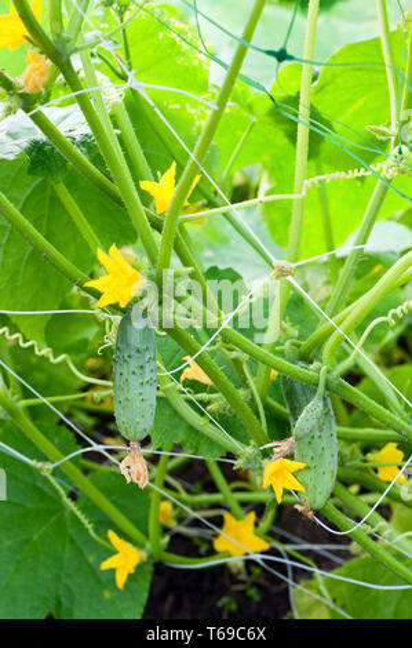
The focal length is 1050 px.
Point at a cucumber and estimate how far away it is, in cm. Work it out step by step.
Location: (313, 439)
Opposite edges: (302, 383), (324, 503)
Size in the image = √((324 − 302)² + (503 − 383)²) = 122 px
Actual size ≈ 8.6 cm
Depth = focal length × actual size / size in the image = 1050 × 8.6 / 122 = 74.0 cm
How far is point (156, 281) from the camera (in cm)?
68.8
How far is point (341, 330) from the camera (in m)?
0.76
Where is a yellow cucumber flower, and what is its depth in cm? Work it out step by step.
Location: (116, 279)
Opposite edges: (113, 243), (121, 306)
Size in the image = √((121 − 113)² + (306 − 243)²) = 64 px
Actual size ≈ 4.1 cm
Depth = focal length × actual size / size in the image = 1050 × 4.1 / 64 = 67.3 cm
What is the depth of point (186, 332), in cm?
72.2
